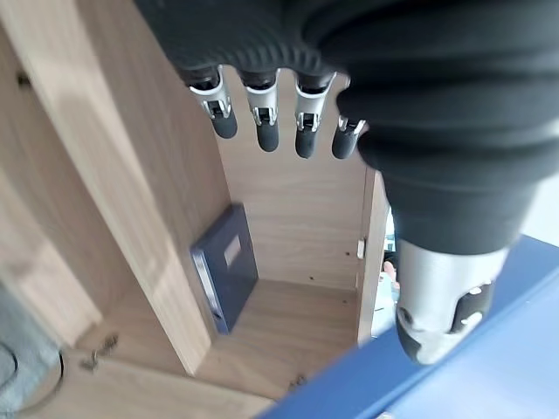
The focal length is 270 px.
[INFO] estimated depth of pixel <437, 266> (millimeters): 75
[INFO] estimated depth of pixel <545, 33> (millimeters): 41
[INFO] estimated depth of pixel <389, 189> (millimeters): 74
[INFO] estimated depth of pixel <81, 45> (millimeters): 352
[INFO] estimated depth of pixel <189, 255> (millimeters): 595
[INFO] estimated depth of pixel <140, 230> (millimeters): 464
